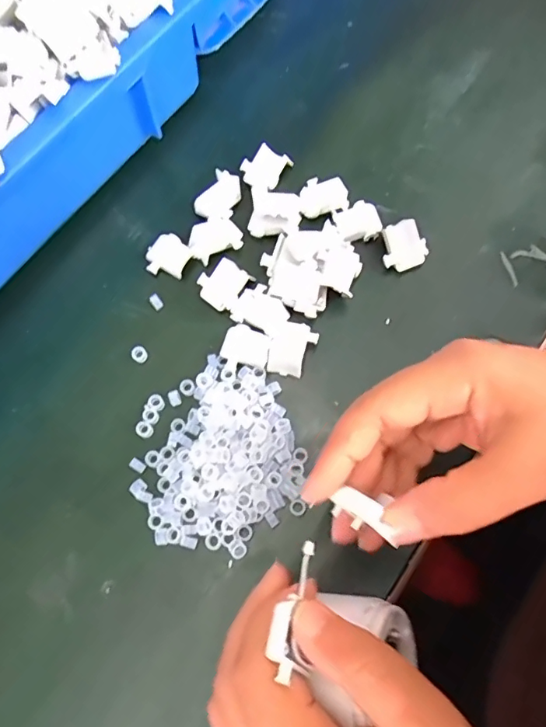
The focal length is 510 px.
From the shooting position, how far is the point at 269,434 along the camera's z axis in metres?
0.288

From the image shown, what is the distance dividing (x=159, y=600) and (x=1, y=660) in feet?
0.286

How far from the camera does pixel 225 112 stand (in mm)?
392

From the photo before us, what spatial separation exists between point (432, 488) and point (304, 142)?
0.910ft

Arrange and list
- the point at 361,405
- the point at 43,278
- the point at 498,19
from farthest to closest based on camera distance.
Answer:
the point at 498,19, the point at 43,278, the point at 361,405

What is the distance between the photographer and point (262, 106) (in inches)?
15.46

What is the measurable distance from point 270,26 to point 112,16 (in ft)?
0.578

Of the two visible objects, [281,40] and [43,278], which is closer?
[43,278]

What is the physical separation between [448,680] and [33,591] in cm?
25.2

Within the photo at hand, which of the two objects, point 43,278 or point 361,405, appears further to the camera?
point 43,278

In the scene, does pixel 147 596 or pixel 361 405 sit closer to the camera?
pixel 361 405

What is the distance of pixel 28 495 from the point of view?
0.296 meters

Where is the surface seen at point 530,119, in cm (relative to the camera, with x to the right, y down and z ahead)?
(18.6, -17.7, 36.6)

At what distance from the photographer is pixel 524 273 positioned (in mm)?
326

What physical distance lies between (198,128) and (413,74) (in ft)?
0.571

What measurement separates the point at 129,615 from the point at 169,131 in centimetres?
34.1

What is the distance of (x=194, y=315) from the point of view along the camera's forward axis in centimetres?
32.8

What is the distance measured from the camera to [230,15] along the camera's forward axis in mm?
410

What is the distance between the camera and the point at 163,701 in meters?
0.253

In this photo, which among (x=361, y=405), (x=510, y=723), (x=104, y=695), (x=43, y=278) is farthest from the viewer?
(x=43, y=278)

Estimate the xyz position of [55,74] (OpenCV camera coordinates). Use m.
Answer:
(-0.124, -0.165, 0.289)

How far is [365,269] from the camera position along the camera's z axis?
1.089 feet

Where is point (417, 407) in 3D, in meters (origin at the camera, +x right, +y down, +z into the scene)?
(0.057, 0.017, 0.201)
